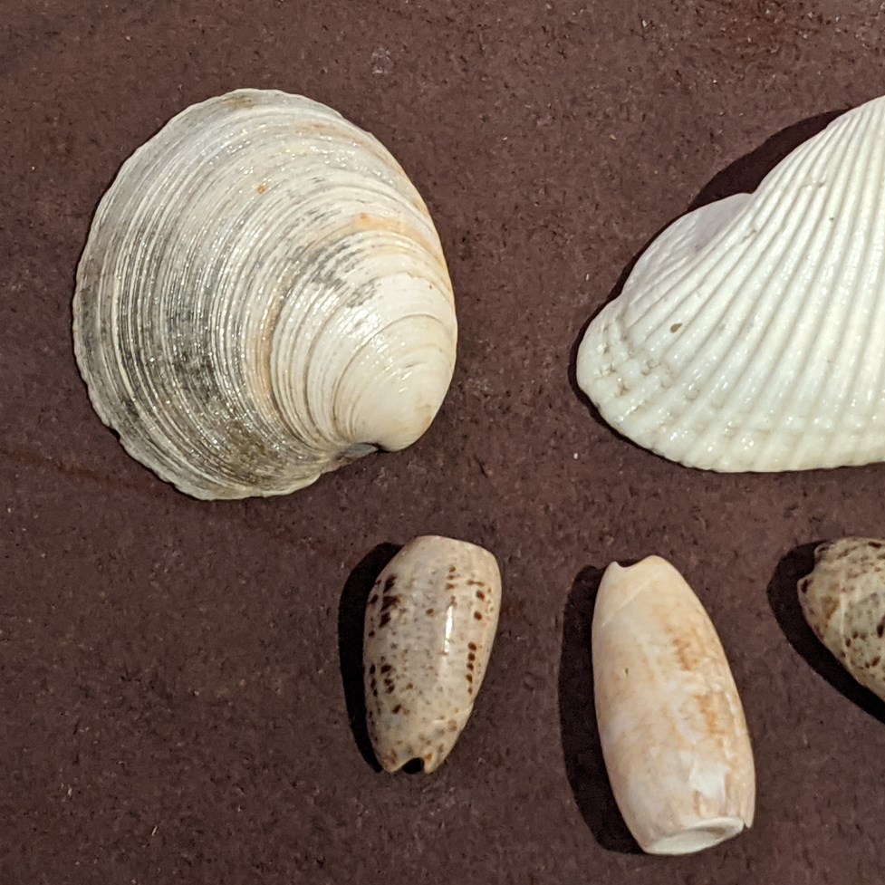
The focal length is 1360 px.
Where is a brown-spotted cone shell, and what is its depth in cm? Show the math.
Position in the image: (428, 649)
Edges: (399, 769), (448, 538)
Apparent size = √((448 - 399)² + (769 - 538)²) = 236 px
Real size ≈ 3.0 cm
Distance = focal length × real size / apparent size = 1360 × 3.0 / 236 = 17.3 cm
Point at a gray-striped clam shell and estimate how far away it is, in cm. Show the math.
Position in the image: (262, 298)
Edges: (247, 495), (275, 93)
Apparent size = √((275 - 247)² + (495 - 93)²) = 403 px
Real size ≈ 5.4 cm
Distance = focal length × real size / apparent size = 1360 × 5.4 / 403 = 18.2 cm
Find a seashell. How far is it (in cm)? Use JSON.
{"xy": [864, 299], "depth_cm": 17.6}
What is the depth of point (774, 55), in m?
0.199
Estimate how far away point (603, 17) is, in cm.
20.0
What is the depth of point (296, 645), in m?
0.184
